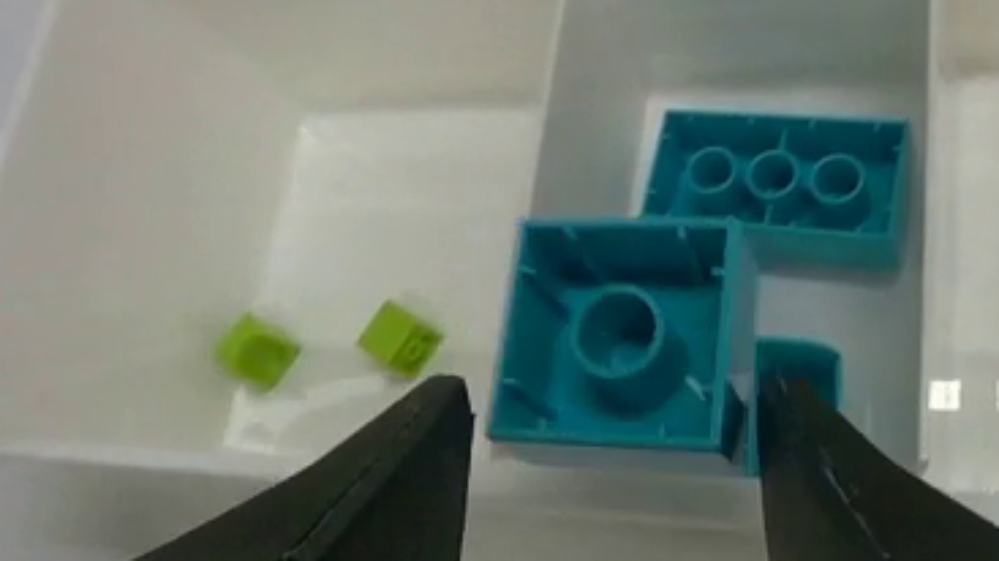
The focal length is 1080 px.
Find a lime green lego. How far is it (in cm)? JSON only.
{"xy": [401, 341], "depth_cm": 29.6}
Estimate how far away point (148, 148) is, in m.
0.30
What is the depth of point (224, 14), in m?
0.30
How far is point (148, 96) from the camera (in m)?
0.30
